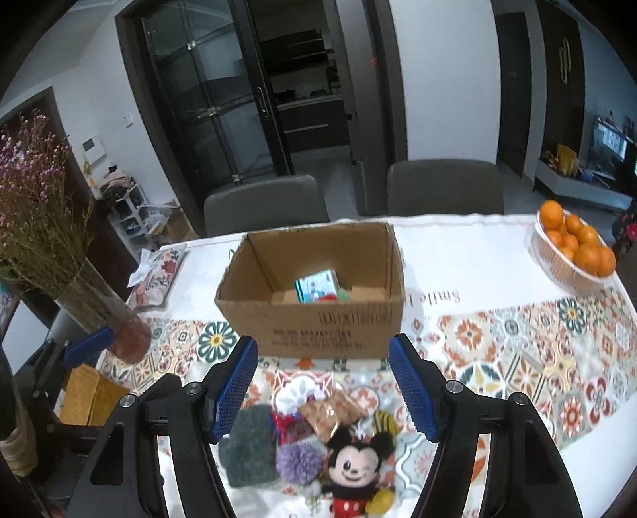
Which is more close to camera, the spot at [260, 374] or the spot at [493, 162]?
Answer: The spot at [260, 374].
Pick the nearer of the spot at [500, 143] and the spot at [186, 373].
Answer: The spot at [186, 373].
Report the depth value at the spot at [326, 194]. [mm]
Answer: 2262 mm.
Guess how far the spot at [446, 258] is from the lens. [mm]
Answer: 476 mm.
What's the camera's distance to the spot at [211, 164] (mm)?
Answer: 1468 mm.
